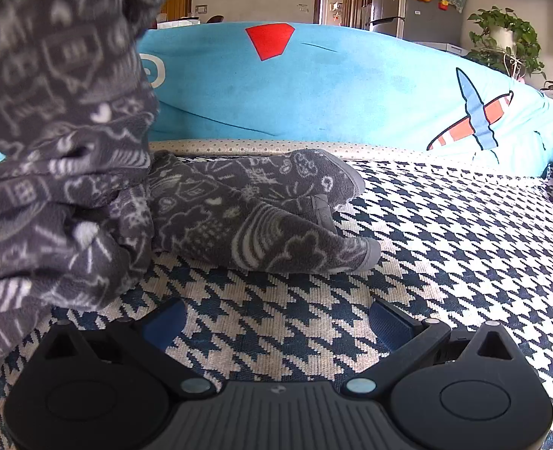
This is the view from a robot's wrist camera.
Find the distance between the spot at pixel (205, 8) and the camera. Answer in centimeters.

Estimated at 293.4 centimeters.

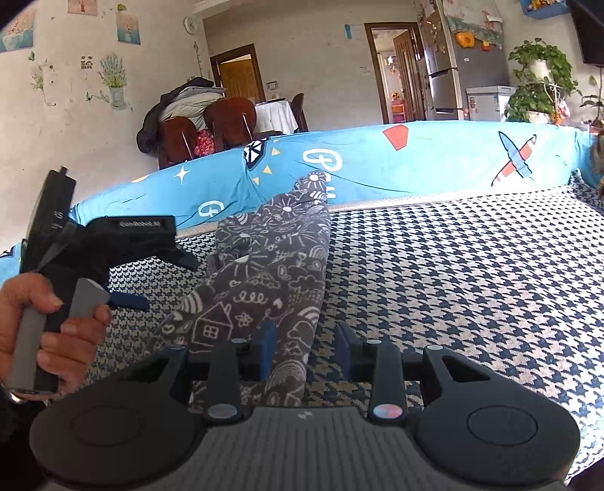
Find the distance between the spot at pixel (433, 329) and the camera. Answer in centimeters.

Estimated at 26.4 centimeters.

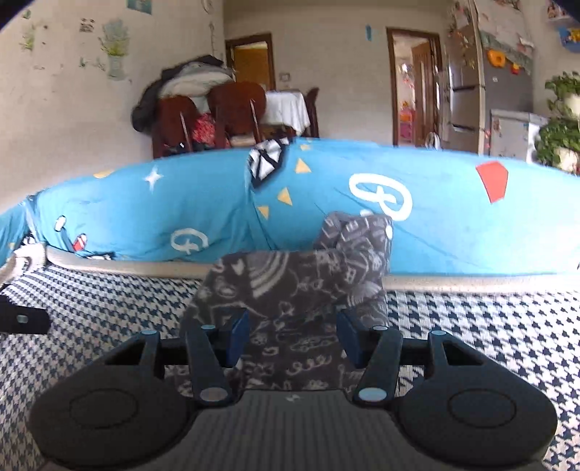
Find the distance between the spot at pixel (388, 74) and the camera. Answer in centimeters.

Estimated at 307.8 centimeters.

